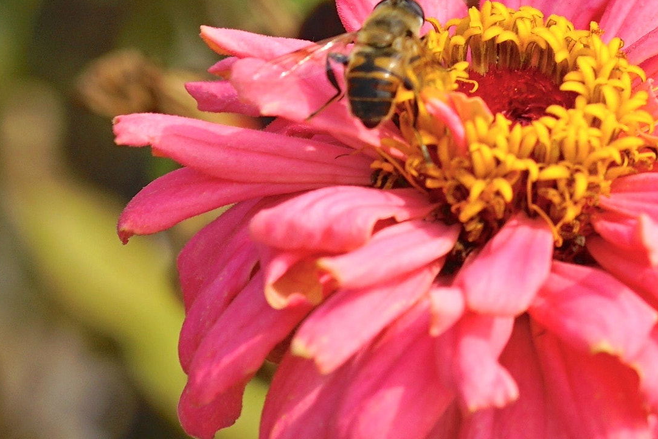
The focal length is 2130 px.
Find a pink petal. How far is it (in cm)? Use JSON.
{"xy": [241, 150], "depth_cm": 18.5}
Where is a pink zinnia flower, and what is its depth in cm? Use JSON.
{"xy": [521, 234], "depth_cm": 18.3}
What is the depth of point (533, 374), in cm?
18.0
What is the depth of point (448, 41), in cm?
20.4
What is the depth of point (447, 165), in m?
0.192
